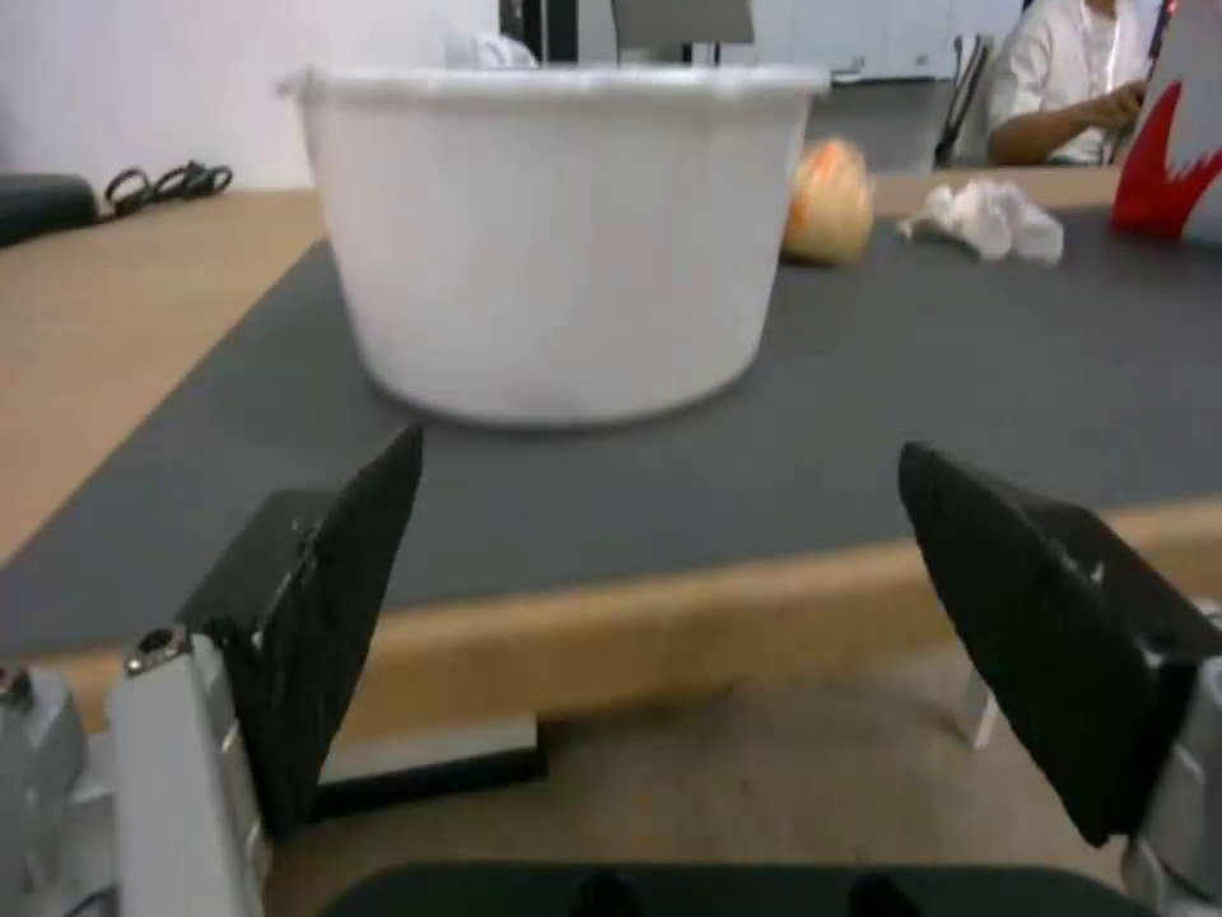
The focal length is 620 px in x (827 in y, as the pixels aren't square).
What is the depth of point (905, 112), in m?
3.09
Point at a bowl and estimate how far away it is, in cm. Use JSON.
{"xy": [547, 242], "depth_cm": 18.5}
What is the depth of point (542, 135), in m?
0.17
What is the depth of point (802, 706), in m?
1.18
